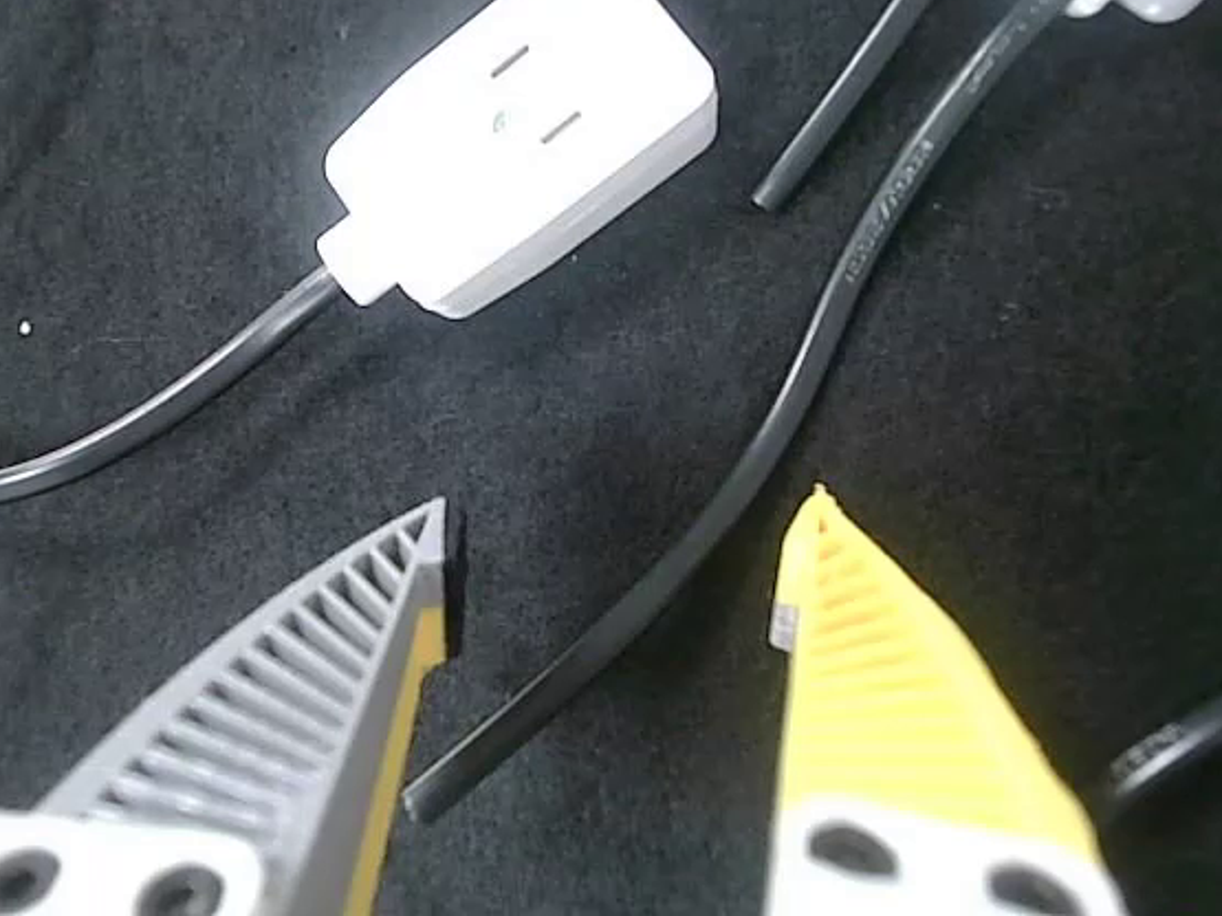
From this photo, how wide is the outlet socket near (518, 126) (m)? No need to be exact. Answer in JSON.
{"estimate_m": 0.03}
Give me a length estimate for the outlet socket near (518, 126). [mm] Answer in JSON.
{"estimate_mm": 56}
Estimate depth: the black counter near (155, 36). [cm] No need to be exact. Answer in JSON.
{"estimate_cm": 17}
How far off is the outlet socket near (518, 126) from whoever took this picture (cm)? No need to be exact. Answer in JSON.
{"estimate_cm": 13}
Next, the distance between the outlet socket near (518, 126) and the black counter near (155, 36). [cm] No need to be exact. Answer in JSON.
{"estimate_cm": 8}
